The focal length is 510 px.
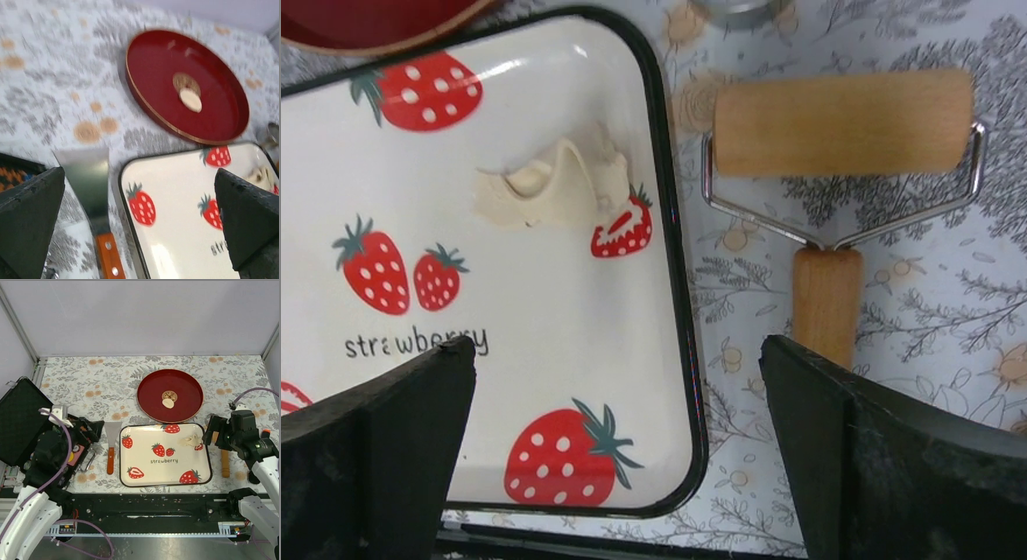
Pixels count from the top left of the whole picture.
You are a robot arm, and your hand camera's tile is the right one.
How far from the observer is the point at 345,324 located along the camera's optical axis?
0.313 meters

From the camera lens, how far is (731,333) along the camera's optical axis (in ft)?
0.861

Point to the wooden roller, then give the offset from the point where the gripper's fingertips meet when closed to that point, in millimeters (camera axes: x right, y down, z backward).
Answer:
[842, 123], offset (83, -80, -50)

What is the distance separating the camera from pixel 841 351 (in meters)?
0.224

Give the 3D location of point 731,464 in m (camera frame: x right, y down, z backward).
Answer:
(0.041, 0.099, -0.274)

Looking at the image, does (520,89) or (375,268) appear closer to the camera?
(520,89)

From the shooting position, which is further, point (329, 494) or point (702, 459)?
point (702, 459)

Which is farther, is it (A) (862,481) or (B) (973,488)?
(A) (862,481)

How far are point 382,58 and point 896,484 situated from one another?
1.015ft

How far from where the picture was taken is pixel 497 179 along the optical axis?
26.5cm

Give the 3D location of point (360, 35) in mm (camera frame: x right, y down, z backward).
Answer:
(-166, -138, -273)

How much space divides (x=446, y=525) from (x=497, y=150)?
247mm

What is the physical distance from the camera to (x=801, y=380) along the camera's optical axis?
0.120 m

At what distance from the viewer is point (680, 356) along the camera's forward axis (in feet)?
0.874

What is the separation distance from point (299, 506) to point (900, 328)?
24.4 centimetres

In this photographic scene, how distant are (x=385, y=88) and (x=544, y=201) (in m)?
0.122

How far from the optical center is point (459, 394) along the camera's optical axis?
0.131m

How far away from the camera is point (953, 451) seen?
68 mm
